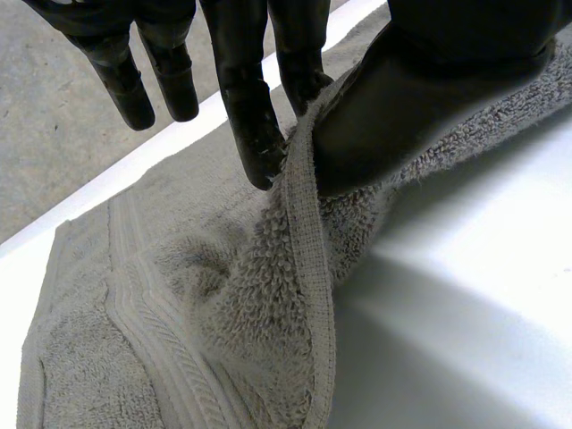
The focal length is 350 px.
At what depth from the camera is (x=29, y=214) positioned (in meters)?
0.589

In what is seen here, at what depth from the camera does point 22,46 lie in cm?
53.4

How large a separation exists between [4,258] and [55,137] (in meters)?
0.214

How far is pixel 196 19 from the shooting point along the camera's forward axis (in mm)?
656

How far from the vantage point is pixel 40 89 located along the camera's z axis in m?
0.558

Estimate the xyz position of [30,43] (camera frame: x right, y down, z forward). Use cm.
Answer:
(-39.5, -26.9, 53.7)

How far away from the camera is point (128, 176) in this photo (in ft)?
1.894

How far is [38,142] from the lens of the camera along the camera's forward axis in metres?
0.573

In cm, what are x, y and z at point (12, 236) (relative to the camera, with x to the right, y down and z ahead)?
(-46.0, 3.2, 58.2)

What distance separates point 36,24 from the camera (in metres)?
0.536

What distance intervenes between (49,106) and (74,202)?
16.1 cm

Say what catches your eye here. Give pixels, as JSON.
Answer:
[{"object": "towel", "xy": [180, 313]}]

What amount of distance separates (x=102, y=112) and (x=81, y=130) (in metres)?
0.047

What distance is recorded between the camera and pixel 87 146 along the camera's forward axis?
0.612 metres

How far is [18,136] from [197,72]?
323mm
